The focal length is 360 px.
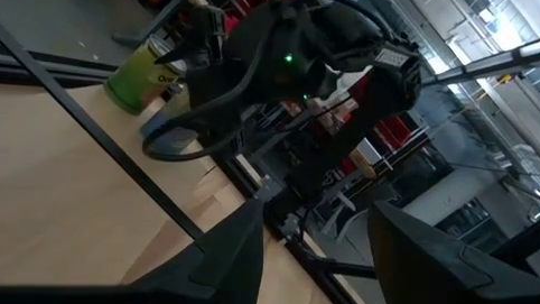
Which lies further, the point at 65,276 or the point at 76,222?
the point at 76,222

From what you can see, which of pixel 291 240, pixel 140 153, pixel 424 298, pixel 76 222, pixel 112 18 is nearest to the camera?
pixel 424 298

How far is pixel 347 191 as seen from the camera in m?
3.073

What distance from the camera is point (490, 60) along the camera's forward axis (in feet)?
8.863

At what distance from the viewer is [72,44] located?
2323 millimetres

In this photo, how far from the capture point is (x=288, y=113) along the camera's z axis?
2.955 metres

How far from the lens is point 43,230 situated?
0.977ft

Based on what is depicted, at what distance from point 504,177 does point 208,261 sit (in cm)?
481.8

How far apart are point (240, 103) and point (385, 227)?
0.318 m

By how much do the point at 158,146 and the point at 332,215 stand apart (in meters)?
2.769

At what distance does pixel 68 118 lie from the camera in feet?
1.380

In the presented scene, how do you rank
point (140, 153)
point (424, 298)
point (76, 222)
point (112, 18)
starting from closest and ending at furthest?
point (424, 298), point (76, 222), point (140, 153), point (112, 18)

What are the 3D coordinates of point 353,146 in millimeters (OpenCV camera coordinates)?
(160, -11, 689)

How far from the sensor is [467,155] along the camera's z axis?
4.060 metres

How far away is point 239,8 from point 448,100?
98.52 inches

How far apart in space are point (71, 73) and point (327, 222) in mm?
2838

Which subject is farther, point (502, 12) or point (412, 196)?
point (412, 196)

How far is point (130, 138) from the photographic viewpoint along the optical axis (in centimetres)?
49.3

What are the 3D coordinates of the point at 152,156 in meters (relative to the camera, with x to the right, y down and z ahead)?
(-0.160, 0.006, 0.506)

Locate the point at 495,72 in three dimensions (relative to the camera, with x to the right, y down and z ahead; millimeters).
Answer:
(1729, -609, 2679)

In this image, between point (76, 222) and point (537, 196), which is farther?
point (537, 196)

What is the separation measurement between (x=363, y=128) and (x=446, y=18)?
3553mm

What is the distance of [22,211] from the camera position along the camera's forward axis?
0.295m
